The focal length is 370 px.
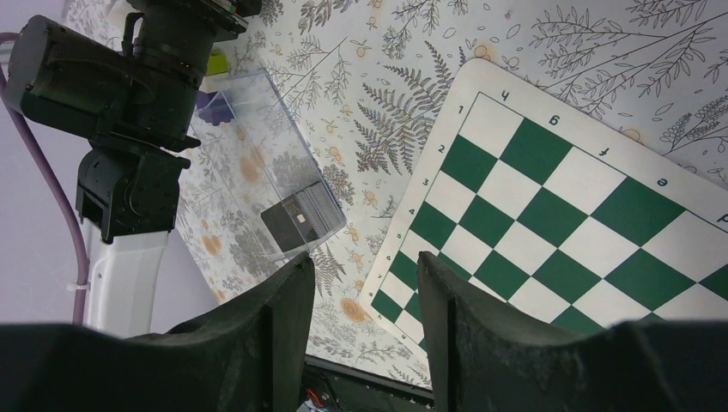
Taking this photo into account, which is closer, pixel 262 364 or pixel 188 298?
pixel 262 364

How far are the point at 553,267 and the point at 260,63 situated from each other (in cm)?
35.1

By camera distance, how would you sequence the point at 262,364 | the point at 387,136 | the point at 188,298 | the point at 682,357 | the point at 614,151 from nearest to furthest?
1. the point at 682,357
2. the point at 262,364
3. the point at 614,151
4. the point at 387,136
5. the point at 188,298

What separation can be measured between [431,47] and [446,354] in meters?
0.245

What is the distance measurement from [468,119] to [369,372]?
41.9 centimetres

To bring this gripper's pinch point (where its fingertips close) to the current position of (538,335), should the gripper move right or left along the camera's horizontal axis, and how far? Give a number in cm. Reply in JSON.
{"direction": "right", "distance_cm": 3.1}

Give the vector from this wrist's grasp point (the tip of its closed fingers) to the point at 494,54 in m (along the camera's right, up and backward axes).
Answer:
(0.087, 0.125, -0.103)

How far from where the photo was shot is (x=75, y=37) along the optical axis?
25.1 centimetres

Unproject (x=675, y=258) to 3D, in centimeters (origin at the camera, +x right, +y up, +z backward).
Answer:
(19.9, -3.1, -23.7)

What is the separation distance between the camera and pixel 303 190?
1.375ft

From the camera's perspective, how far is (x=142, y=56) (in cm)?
29.8

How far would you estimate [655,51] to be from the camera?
0.658 feet

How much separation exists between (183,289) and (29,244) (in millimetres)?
298

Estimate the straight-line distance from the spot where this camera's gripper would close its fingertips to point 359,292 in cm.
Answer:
33.8

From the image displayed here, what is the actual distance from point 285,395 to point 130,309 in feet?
1.070

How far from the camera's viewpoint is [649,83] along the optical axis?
8.19 inches

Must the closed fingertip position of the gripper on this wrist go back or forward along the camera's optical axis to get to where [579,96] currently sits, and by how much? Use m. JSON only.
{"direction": "forward", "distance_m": 0.083}

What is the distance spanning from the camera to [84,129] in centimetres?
27.3

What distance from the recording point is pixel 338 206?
0.425 meters

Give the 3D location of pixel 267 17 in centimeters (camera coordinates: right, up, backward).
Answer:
(-9.9, 19.1, -36.6)

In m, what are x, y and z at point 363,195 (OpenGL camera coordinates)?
(-0.004, 0.016, -0.391)

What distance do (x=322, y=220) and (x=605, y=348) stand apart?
0.376 m

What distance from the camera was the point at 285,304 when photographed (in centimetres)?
9.5

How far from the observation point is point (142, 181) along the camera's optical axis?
0.999ft

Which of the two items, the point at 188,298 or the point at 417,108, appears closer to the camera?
the point at 417,108

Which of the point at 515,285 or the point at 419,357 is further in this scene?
the point at 419,357

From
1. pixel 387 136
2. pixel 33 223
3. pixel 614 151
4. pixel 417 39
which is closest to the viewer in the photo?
pixel 614 151
